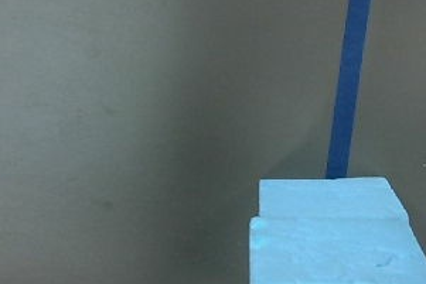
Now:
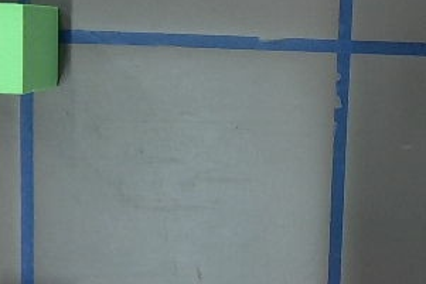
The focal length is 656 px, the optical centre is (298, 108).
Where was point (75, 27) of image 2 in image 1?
out of view
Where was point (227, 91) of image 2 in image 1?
out of view
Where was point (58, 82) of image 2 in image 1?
out of view
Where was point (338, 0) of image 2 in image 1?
out of view
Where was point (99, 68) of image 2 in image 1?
out of view
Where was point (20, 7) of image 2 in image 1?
out of view
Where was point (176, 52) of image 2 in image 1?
out of view
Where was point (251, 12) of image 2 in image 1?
out of view
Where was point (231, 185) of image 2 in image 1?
out of view
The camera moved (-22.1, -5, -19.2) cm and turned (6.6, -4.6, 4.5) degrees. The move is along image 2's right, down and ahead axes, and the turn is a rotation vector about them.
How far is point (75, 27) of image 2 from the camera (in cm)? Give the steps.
In image 1: out of view, so can't triangulate
Depth by eye: about 49.5 cm
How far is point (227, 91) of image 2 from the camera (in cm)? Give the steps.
In image 1: out of view, so can't triangulate
Depth by eye: about 49.7 cm
